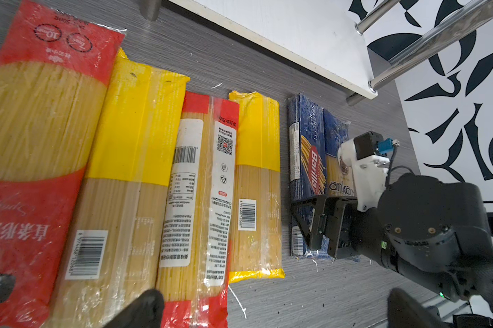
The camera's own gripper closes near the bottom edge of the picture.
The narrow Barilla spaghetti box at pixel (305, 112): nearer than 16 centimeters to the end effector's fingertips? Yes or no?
no
